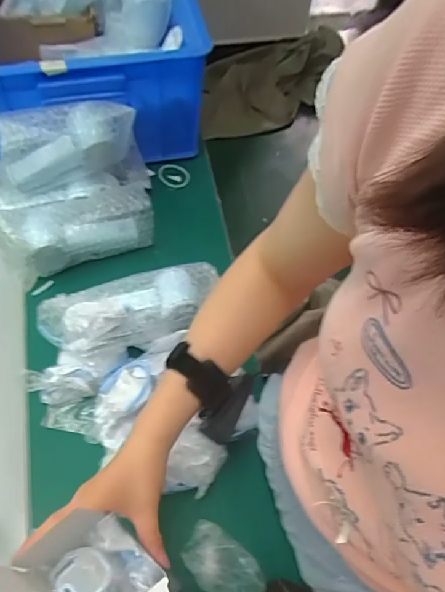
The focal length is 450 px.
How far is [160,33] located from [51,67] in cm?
26.4

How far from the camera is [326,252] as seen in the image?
0.357m

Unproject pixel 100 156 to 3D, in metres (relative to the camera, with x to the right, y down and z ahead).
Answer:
(-0.169, -0.179, 0.647)

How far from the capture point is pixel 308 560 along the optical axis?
1.294 ft

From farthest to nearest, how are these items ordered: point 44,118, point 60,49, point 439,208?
point 60,49, point 44,118, point 439,208

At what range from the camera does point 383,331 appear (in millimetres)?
227

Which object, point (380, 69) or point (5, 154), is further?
point (5, 154)

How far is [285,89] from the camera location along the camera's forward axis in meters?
2.173

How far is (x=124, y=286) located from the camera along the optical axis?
56.0 cm

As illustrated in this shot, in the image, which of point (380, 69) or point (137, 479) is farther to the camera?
point (137, 479)

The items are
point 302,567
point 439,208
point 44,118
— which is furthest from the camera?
point 44,118

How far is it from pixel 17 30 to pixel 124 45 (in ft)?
0.555

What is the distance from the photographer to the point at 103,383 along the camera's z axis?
0.515 metres

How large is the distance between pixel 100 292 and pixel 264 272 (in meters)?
0.250

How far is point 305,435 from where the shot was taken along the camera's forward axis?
13.57 inches

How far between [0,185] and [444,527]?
67.1cm

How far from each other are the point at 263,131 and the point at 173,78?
1.495 meters

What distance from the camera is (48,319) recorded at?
54.6cm

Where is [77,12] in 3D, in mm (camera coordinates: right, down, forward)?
(-247, -449, 838)

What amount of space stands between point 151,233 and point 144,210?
0.130 ft

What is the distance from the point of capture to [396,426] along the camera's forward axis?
0.221 metres

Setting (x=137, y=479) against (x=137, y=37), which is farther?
(x=137, y=37)

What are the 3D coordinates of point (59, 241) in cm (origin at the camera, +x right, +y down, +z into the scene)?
(-21.3, -6.4, 58.9)
